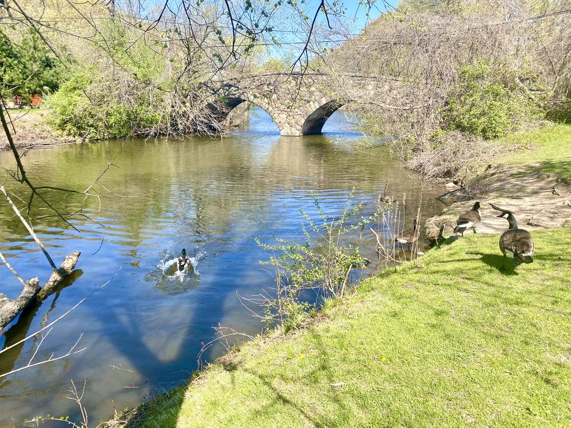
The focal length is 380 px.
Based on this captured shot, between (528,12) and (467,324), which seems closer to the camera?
(467,324)

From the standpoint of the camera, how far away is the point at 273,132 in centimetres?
4137

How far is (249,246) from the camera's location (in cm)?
1158

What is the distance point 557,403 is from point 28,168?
24.9 metres

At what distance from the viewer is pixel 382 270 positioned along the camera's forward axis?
8.57 m

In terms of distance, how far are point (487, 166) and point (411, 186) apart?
3.27 metres

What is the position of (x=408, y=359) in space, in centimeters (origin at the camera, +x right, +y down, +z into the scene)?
(151, 180, 465)

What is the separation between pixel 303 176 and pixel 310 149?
32.9 ft

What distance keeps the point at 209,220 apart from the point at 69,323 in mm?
6654

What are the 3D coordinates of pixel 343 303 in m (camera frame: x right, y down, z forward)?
(1.02, 1.57, 6.63)

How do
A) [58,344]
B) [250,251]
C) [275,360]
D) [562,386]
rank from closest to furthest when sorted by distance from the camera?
[562,386] < [275,360] < [58,344] < [250,251]

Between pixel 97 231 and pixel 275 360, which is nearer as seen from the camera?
pixel 275 360

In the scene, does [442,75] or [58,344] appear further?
[442,75]

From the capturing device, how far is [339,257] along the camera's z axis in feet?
24.5

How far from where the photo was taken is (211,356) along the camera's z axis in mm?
6683

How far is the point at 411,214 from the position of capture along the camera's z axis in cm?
1388

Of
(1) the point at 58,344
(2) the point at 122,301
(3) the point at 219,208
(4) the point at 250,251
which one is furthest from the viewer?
(3) the point at 219,208

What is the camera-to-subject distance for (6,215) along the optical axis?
46.6ft

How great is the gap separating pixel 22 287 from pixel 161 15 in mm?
8656

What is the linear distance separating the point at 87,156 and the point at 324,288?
2383cm

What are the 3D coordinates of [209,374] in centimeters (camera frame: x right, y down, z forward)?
(-108, 228, 536)

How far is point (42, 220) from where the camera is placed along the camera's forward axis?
13455 mm

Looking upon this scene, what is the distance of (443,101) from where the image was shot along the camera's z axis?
1885 cm
